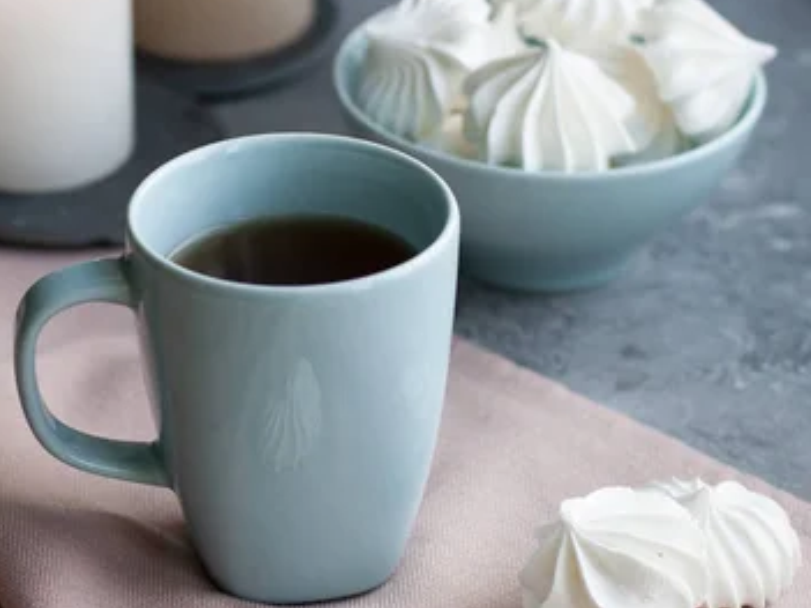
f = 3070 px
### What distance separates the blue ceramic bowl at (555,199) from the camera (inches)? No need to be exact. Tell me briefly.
From the lens, the blue ceramic bowl at (555,199) is about 33in away.

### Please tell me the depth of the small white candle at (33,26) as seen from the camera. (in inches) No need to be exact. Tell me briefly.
From where the picture was taken, the small white candle at (33,26) is about 36in away.

